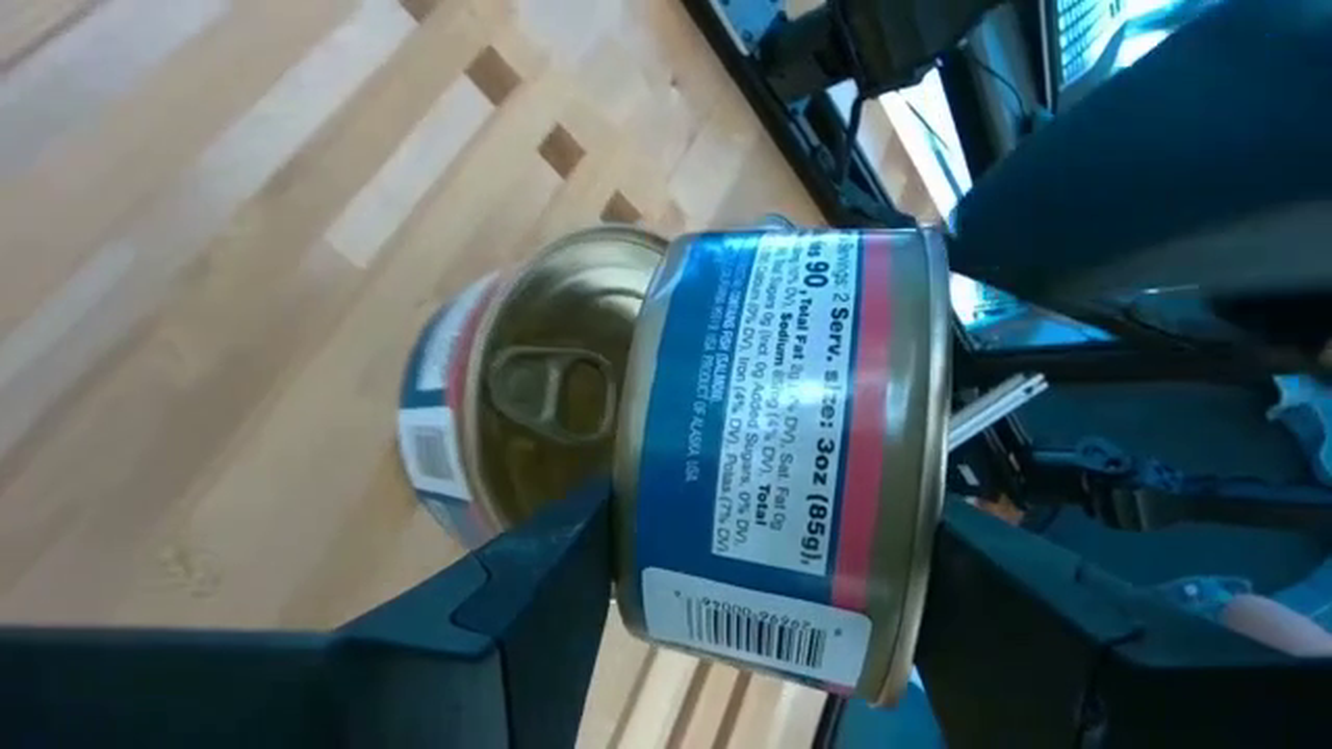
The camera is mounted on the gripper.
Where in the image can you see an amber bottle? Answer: The camera can't see the amber bottle from here.
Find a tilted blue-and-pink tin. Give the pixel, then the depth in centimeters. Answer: (781, 450), 8.5 cm
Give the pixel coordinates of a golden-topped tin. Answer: (529, 406)
